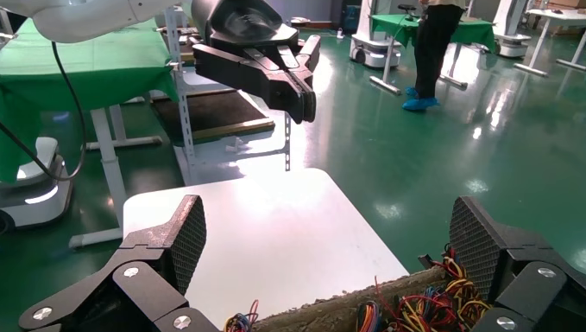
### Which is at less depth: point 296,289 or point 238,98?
Point 296,289

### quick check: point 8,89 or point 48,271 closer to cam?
Point 8,89

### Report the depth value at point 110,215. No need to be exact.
Around 6 ft

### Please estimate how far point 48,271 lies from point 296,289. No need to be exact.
Around 4 ft

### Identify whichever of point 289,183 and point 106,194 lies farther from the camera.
Point 106,194

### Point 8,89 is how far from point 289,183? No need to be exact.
Around 3 ft

